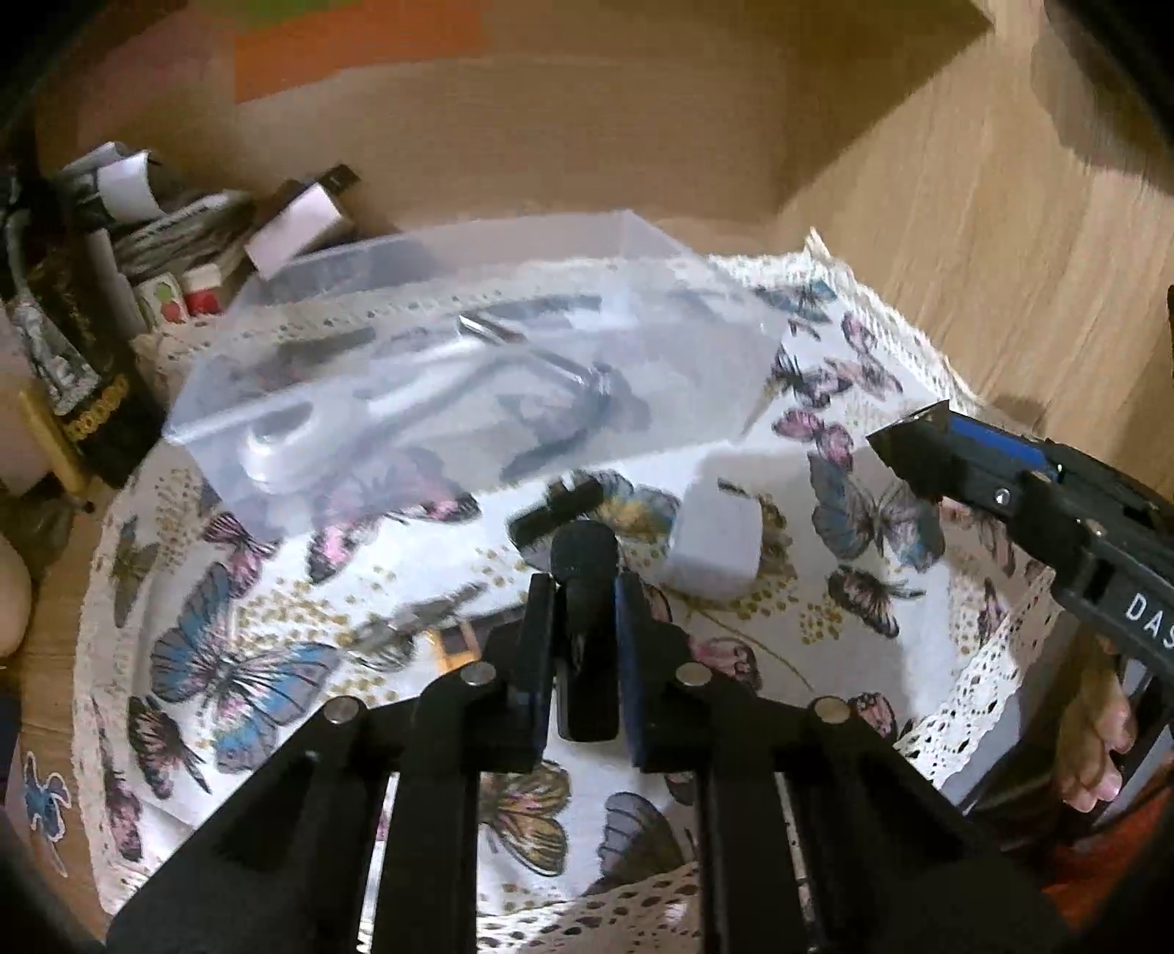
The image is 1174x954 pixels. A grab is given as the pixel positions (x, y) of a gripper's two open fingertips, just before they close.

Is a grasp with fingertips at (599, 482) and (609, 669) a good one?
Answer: No

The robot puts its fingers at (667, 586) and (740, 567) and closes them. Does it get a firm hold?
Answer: No

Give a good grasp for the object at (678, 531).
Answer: [[634, 545], [763, 581]]

